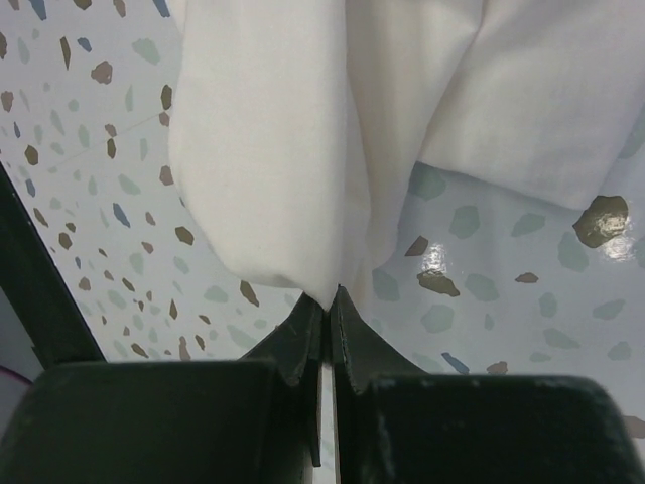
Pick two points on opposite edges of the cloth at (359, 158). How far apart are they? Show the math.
Real size ≈ 15.4 cm
Opposite edges: (170, 158), (615, 158)
Apparent size = 615 - 170 = 445 px
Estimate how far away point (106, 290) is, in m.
0.328
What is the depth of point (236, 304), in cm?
26.0
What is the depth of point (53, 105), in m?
0.267
